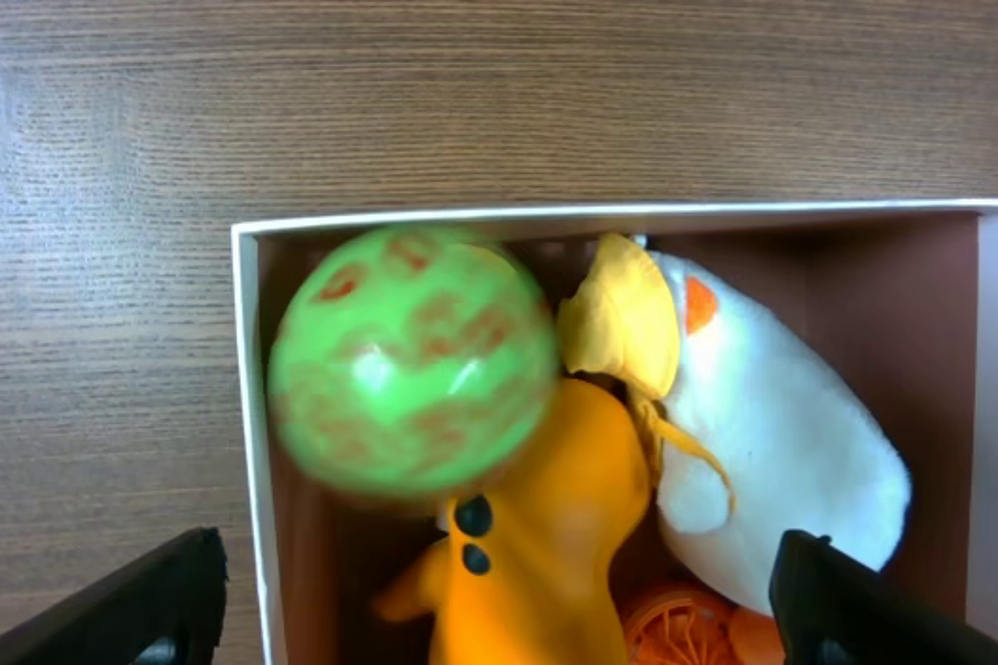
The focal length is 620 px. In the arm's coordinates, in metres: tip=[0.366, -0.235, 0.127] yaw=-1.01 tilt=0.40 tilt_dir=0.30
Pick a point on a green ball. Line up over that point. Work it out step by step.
Green ball: at (411, 376)
Where the gripper would land: (476, 467)
Gap right in the picture: about -0.015 m
Gap up in the picture: about 0.023 m
Picture right, in the arm's axes = (cos(yaw), sin(yaw)) = (cos(-1.01), sin(-1.01)) = (0.532, -0.847)
Picture up, in the arm's axes = (-sin(yaw), cos(yaw)) = (0.847, 0.532)
Move = gap right * picture right + gap up * picture up = -0.015 * (0.532, -0.847) + 0.023 * (0.847, 0.532) = (0.012, 0.025) m
New position = tip + move = (0.366, -0.235) + (0.012, 0.025) = (0.378, -0.210) m
Length of the move = sqrt(0.012^2 + 0.025^2) = 0.028 m
Already lined up (within 0.02 m)? 0.028 >= 0.02, so no
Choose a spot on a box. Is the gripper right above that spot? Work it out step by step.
Box: at (894, 277)
Where the gripper would land: (476, 467)
Gap right in the picture: about 0.134 m
Gap up in the picture: about 0.049 m
Picture right, in the arm's axes = (cos(yaw), sin(yaw)) = (cos(-1.01), sin(-1.01)) = (0.532, -0.847)
Picture up, in the arm's axes = (-sin(yaw), cos(yaw)) = (0.847, 0.532)
Move = gap right * picture right + gap up * picture up = 0.134 * (0.532, -0.847) + 0.049 * (0.847, 0.532) = (0.113, -0.087) m
New position = tip + move = (0.366, -0.235) + (0.113, -0.087) = (0.479, -0.322) m
Length of the move = sqrt(0.113^2 + (-0.087)^2) = 0.143 m
Lined up (within 0.02 m)? 0.143 >= 0.02, so no
